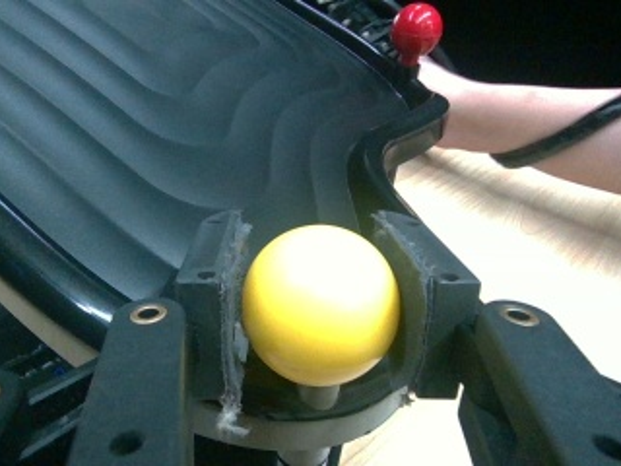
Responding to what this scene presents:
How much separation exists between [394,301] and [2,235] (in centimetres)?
10.7

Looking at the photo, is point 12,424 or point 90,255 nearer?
point 12,424

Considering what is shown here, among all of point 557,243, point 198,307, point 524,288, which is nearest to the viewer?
point 198,307

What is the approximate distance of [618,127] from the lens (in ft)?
1.020

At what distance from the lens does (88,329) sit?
8.7 cm

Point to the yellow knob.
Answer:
[321, 301]

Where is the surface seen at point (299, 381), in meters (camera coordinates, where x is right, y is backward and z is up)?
(-0.002, -0.085, -0.030)

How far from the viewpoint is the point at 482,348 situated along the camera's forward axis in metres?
0.071

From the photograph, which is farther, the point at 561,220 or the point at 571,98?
the point at 561,220

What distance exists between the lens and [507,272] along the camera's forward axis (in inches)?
12.32

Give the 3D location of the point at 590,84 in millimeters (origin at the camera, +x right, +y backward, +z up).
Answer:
(331, -532, 177)

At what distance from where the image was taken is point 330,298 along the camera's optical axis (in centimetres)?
8.2

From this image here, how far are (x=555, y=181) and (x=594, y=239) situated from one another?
9.4cm

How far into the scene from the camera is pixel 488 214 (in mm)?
373

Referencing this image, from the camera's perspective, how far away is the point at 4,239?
110 millimetres

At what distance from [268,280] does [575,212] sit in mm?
384

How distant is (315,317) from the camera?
0.263 feet
